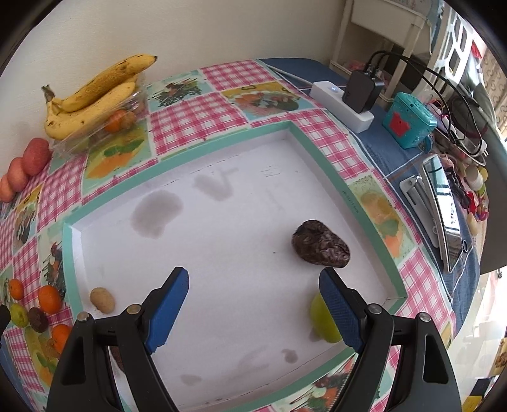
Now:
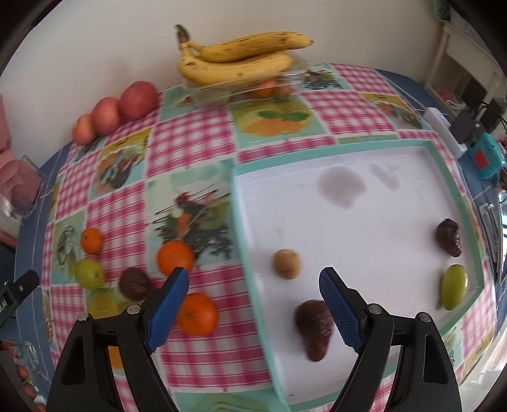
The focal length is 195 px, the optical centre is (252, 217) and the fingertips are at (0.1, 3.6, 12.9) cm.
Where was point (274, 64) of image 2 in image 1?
[112, 99]
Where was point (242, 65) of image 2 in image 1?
[86, 110]
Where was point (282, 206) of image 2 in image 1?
[104, 245]
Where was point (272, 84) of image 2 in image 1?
[118, 116]
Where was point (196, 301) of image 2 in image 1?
[58, 331]
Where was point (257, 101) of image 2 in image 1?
[110, 137]
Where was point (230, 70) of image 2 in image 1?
[76, 120]
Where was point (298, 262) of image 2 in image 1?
[107, 298]
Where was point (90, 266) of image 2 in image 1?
[16, 309]
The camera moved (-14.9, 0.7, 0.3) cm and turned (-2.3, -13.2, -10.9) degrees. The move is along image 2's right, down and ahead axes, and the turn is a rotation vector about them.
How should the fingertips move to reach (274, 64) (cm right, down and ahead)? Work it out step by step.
In image 1: (112, 99)
Lens distortion: too large to triangulate
Depth by eye ≈ 21.2 cm
Right of the camera ≈ 3.1 cm
Down from the camera ≈ -21.7 cm
Offset = (right, down, depth) − fingertips = (3.1, -21.7, 21.2) − (0.1, 3.6, 12.9) = (3.0, -25.3, 8.3) cm
Between the fingers? no
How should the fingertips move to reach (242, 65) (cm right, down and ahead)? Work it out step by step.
In image 1: (86, 110)
Lens distortion: too large to triangulate
Depth by eye ≈ 20.5 cm
Right of the camera ≈ -1.4 cm
Down from the camera ≈ -20.7 cm
Offset = (right, down, depth) − fingertips = (-1.4, -20.7, 20.5) − (0.1, 3.6, 12.9) = (-1.5, -24.3, 7.6) cm
Between the fingers? no
